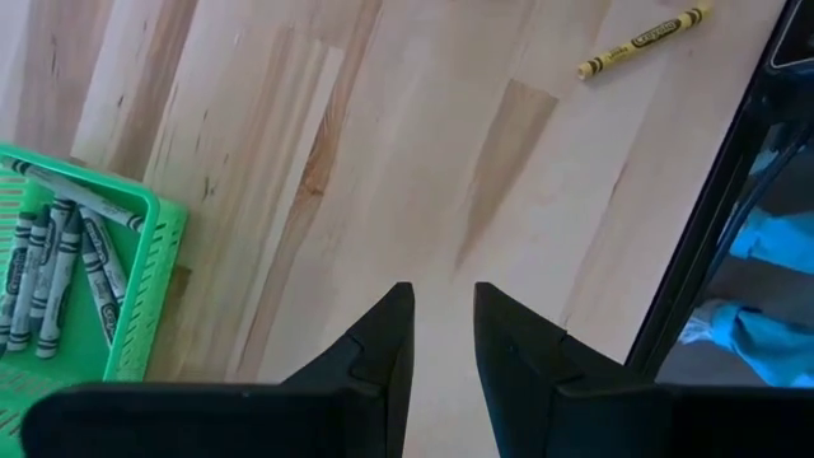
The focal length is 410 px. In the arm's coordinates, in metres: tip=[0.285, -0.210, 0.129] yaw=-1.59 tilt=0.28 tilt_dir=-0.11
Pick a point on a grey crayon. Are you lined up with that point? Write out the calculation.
Grey crayon: pixel (69, 246)
Going straight down, the gripper lands at: (421, 249)
Error right in the picture ≈ -0.204 m
Error up in the picture ≈ 0.004 m
Picture right, in the arm's axes = (cos(yaw), sin(yaw)) = (cos(-1.59), sin(-1.59)) = (-0.019, -1.000)
Picture up, in the arm's axes = (-sin(yaw), cos(yaw)) = (1.000, -0.019)
Move = error right * picture right + error up * picture up = -0.204 * (-0.019, -1.000) + 0.004 * (1.000, -0.019) = (0.008, 0.204) m
Goal = tip + move = (0.285, -0.210) + (0.008, 0.204) = (0.293, -0.006) m
Length of the move = sqrt(0.008^2 + 0.204^2) = 0.204 m
Lined up (within 0.02 m)? 0.204 >= 0.02, so no
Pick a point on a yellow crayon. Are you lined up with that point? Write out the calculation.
Yellow crayon: pixel (688, 19)
Going straight down, the gripper lands at: (421, 249)
Error right in the picture ≈ 0.150 m
Error up in the picture ≈ 0.131 m
Picture right, in the arm's axes = (cos(yaw), sin(yaw)) = (cos(-1.59), sin(-1.59)) = (-0.019, -1.000)
Picture up, in the arm's axes = (-sin(yaw), cos(yaw)) = (1.000, -0.019)
Move = error right * picture right + error up * picture up = 0.150 * (-0.019, -1.000) + 0.131 * (1.000, -0.019) = (0.128, -0.152) m
Goal = tip + move = (0.285, -0.210) + (0.128, -0.152) = (0.413, -0.362) m
Length of the move = sqrt(0.128^2 + (-0.152)^2) = 0.199 m
Lined up (within 0.02 m)? 0.199 >= 0.02, so no
